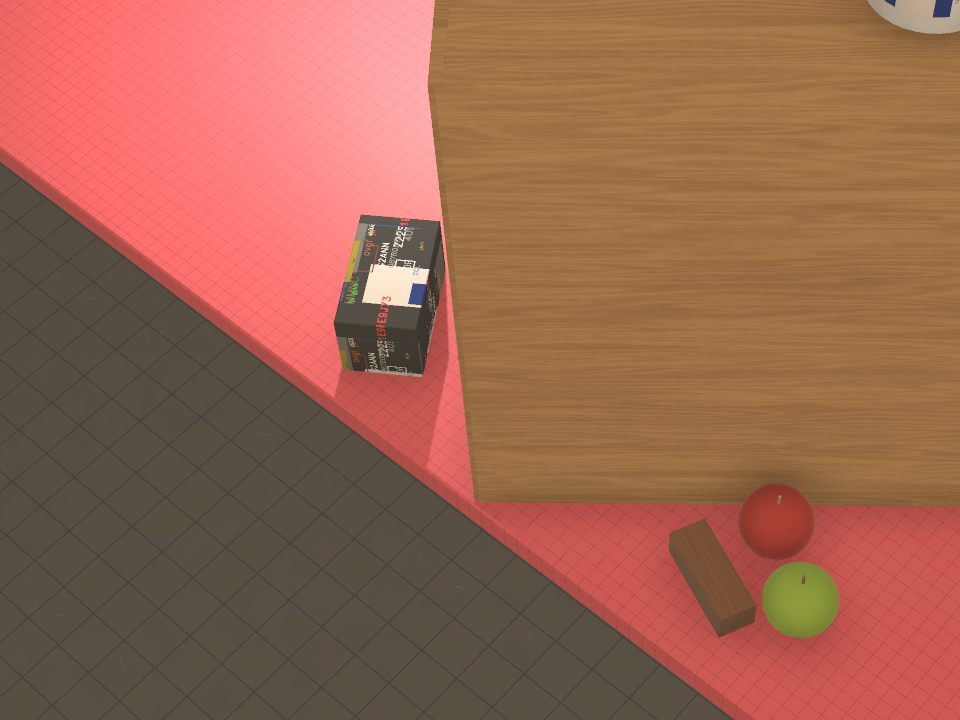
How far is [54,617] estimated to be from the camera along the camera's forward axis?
238.3cm

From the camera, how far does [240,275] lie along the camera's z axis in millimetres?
1761

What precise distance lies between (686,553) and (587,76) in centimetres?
48.4

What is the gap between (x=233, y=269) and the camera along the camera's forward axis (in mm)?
1766

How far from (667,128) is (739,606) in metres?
0.454

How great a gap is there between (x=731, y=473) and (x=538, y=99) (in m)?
0.466

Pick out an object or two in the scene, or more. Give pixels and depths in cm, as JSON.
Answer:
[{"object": "block", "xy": [712, 578], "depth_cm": 151.2}]

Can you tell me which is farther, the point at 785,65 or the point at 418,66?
the point at 418,66

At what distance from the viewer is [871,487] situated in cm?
155.3

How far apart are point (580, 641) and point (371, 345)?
791 millimetres

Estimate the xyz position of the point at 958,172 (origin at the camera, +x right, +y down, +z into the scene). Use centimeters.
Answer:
(31.5, -12.3, 123.5)

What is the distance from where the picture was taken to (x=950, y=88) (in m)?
1.172

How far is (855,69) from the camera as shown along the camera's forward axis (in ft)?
3.885

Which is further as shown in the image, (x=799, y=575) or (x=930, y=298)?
(x=799, y=575)

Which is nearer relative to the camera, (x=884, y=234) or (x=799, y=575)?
(x=884, y=234)

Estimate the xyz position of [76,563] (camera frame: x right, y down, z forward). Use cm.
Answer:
(-52.2, 26.3, 242.8)

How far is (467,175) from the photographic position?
1.261m

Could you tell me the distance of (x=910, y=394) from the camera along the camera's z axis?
1442mm
